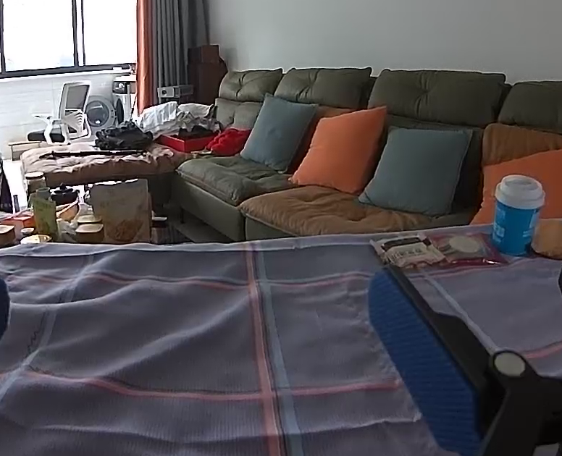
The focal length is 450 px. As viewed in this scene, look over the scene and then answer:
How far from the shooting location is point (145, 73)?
11.569ft

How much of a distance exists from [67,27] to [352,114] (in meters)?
3.757

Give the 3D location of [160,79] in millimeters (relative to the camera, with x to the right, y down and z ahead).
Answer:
(-1023, -1266, 3575)

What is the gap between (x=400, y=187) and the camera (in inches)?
64.58

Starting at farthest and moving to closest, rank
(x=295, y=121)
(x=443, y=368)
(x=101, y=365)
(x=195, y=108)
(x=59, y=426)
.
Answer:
(x=195, y=108) → (x=295, y=121) → (x=101, y=365) → (x=59, y=426) → (x=443, y=368)

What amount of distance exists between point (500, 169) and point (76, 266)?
4.634 feet

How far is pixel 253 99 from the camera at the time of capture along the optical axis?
2766 millimetres

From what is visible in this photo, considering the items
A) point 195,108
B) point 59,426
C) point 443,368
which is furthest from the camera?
point 195,108

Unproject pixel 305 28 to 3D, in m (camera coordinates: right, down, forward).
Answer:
(0.195, -1.263, 2.669)

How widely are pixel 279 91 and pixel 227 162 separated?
1.920 ft

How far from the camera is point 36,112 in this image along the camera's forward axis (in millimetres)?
4100

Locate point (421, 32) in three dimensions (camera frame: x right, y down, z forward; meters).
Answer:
(0.721, -0.907, 1.955)

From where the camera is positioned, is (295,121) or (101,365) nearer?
(101,365)

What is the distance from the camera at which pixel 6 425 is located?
0.654 ft

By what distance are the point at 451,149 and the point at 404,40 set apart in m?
0.808

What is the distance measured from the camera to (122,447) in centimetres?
20.9

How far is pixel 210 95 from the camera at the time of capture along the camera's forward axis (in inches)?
137.56

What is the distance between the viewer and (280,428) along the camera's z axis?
0.239 metres

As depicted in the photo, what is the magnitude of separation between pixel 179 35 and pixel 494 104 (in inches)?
114.85

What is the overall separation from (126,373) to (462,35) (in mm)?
2002

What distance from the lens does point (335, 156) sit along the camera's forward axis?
6.376ft

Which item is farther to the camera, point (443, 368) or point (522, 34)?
point (522, 34)

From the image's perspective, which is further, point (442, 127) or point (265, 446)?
point (442, 127)
